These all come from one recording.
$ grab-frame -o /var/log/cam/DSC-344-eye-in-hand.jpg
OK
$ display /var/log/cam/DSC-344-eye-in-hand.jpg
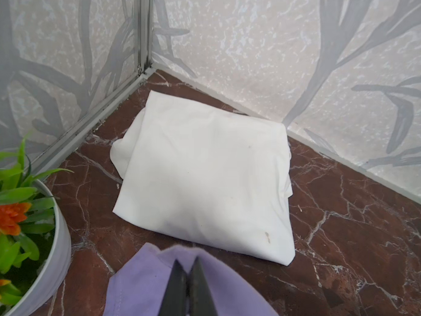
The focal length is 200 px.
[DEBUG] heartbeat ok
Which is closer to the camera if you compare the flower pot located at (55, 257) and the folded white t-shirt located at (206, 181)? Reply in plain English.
The flower pot, I think.
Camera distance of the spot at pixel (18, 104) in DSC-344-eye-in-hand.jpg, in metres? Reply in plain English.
Estimated at 0.275m.
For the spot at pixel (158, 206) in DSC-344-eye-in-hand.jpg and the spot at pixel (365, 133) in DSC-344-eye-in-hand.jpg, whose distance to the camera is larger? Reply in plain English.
The spot at pixel (365, 133) in DSC-344-eye-in-hand.jpg, by depth.
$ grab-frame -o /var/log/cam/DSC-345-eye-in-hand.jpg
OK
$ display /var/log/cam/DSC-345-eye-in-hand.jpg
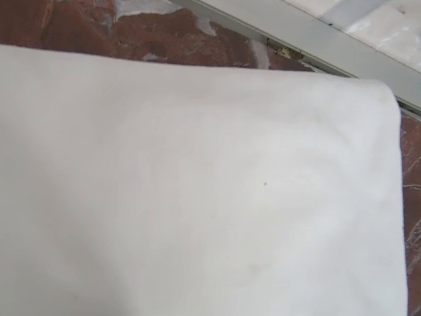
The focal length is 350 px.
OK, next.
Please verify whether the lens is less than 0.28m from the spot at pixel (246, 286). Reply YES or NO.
YES.
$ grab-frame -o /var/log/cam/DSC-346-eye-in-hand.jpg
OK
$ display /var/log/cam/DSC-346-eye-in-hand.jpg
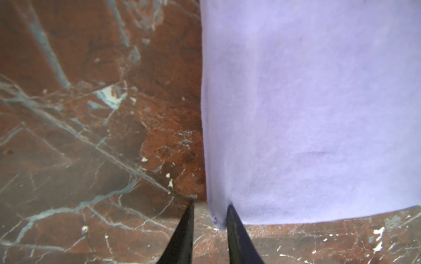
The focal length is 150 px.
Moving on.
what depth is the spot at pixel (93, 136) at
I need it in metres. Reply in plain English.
0.073m.
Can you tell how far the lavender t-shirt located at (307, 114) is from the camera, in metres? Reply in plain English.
That's 0.073m.
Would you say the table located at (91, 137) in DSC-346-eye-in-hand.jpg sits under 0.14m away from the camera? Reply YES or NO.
YES.
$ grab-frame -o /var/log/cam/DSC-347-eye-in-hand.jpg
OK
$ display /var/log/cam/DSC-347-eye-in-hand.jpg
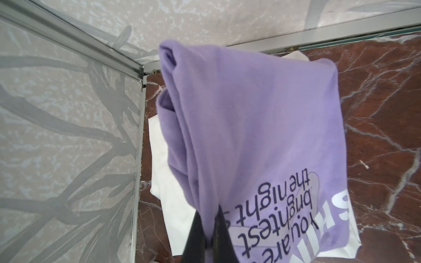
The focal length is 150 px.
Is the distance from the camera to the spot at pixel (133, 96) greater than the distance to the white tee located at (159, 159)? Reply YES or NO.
YES.
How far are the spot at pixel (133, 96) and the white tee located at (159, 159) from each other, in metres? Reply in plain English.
Looks like 0.225m.
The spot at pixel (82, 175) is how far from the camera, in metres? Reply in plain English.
0.306m.
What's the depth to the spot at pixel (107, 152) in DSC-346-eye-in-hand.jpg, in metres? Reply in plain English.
Looks like 0.076m.
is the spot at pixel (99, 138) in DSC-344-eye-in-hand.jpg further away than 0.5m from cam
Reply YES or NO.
NO.
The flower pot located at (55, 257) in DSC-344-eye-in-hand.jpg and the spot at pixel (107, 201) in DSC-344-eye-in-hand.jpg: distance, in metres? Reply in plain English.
Best guess: 0.140m.
